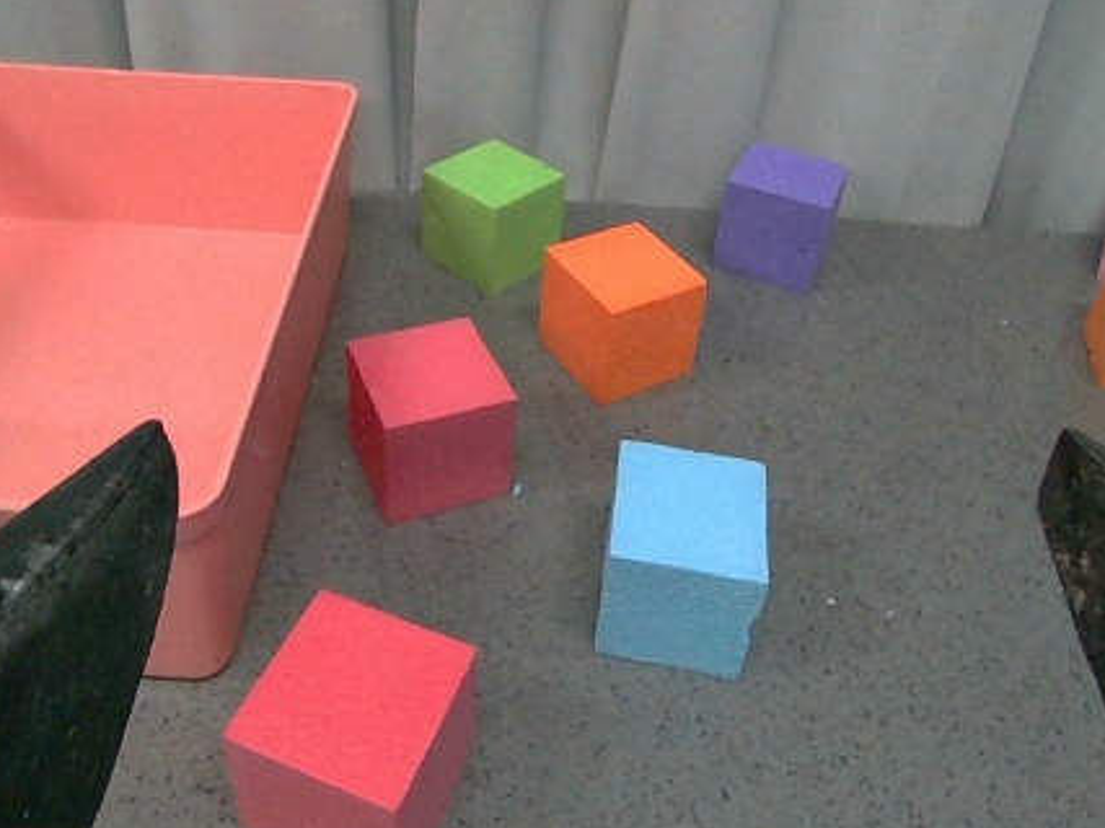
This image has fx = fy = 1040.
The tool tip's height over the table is 27.6cm.
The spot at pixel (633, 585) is 4.4cm above the table.
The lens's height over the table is 34.7cm.
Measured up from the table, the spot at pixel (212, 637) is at 2.5cm.
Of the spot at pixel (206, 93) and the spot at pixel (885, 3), the spot at pixel (206, 93) is lower.
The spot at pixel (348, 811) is 4.4cm above the table.
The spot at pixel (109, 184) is 3.0cm above the table.
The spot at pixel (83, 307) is 0.0cm above the table.
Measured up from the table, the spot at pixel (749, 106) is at 8.1cm.
